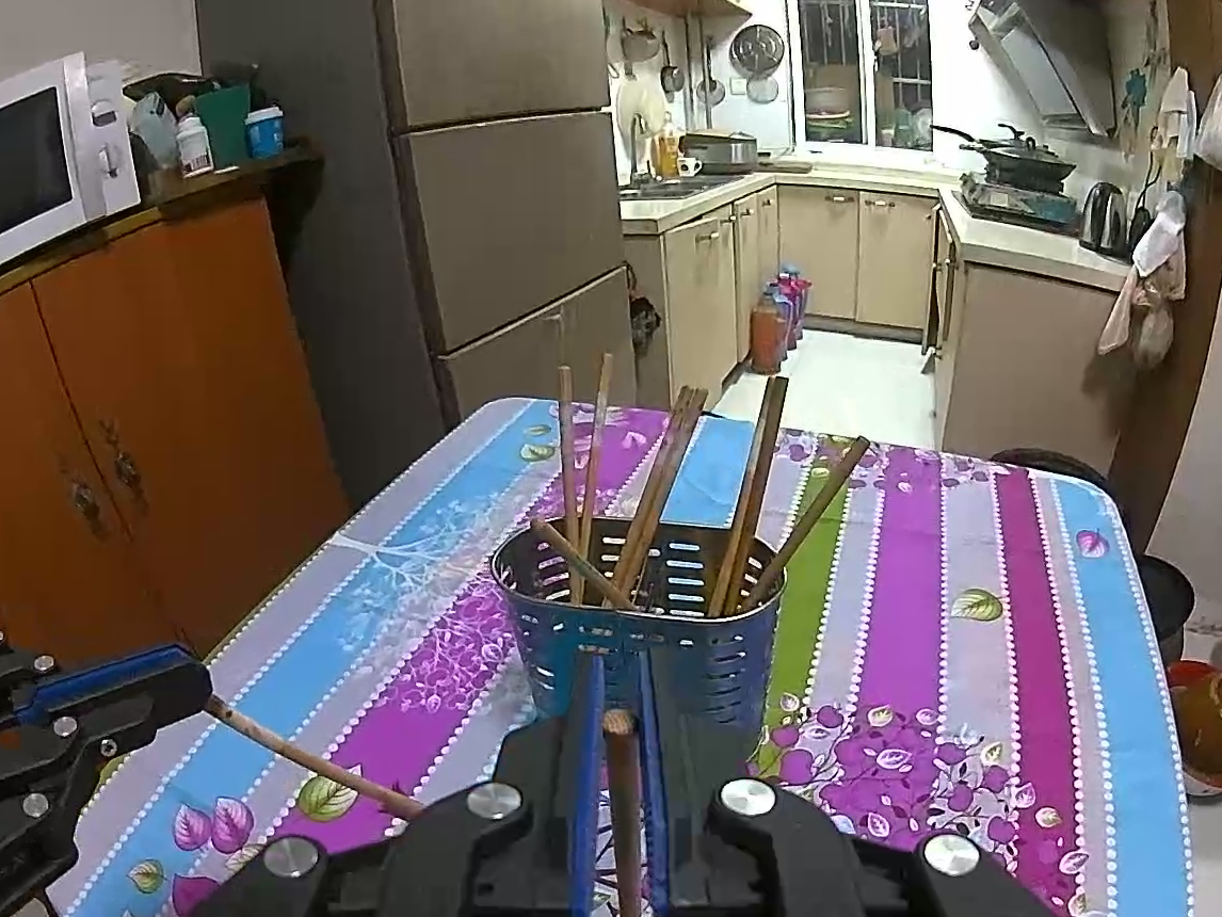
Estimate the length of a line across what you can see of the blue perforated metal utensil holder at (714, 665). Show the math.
Real size ≈ 14.0 cm
Edges: (508, 605), (773, 645)
Size in the image = √((773 - 508)² + (645 - 605)²) = 268 px
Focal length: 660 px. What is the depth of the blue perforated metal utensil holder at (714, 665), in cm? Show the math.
Distance = focal length × real size / size in the image = 660 × 14.0 / 268 = 34.5 cm
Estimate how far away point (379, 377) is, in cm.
105.9
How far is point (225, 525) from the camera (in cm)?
91.0
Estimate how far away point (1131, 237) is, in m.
1.267
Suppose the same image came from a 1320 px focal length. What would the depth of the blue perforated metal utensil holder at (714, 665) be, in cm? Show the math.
Distance = focal length × real size / size in the image = 1320 × 14.0 / 268 = 69.0 cm
